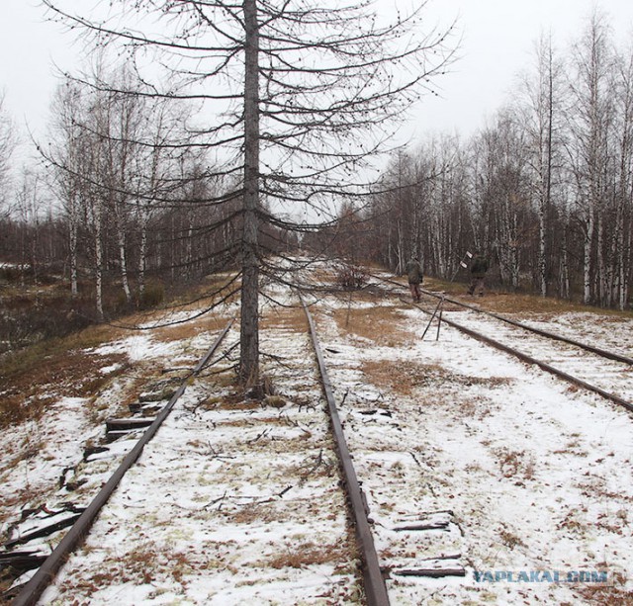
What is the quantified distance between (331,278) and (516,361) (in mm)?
4150

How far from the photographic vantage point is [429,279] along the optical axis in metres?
34.4

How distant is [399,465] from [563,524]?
1408 millimetres

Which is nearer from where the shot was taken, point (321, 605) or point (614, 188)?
point (321, 605)

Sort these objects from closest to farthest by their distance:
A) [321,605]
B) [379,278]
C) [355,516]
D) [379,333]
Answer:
[321,605]
[355,516]
[379,278]
[379,333]

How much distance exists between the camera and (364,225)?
6.48 metres

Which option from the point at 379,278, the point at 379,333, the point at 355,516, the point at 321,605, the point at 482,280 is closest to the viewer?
the point at 321,605

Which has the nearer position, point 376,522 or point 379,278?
point 376,522

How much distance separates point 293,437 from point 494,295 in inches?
672

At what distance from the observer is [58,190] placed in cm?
2703

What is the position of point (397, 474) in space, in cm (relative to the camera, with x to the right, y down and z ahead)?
(73, 155, 432)

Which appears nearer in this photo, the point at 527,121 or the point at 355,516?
the point at 355,516

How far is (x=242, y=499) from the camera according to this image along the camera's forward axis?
12.7ft

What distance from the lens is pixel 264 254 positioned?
6652mm

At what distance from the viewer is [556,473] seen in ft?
14.9

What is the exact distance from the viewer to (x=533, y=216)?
4216cm

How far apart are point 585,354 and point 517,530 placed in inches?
257

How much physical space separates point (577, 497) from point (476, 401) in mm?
2632

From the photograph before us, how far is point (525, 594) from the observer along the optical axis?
2867 mm

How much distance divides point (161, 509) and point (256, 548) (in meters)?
0.98

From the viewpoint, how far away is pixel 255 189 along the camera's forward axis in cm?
655

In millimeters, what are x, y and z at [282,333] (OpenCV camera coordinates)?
(-843, 758, 11766)

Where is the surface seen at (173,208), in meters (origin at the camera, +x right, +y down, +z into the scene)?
(-1.94, -1.29, 6.47)
